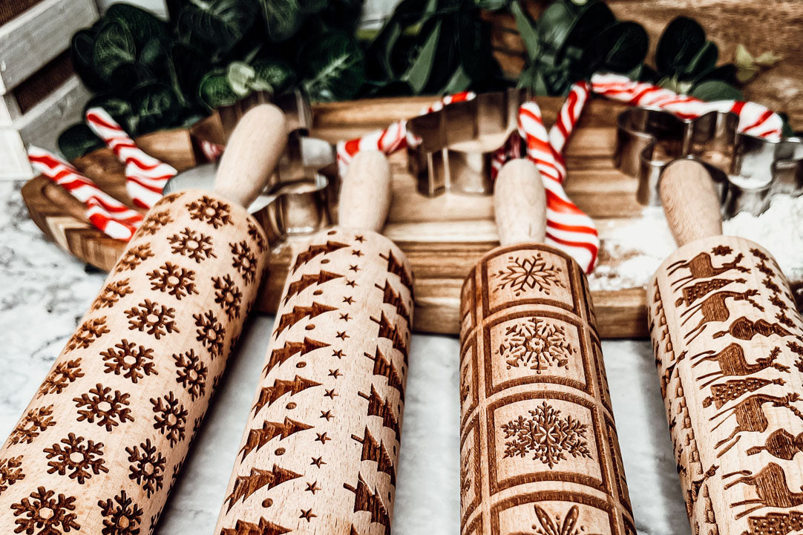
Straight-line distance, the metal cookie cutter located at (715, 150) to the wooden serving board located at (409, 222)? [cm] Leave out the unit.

14.6

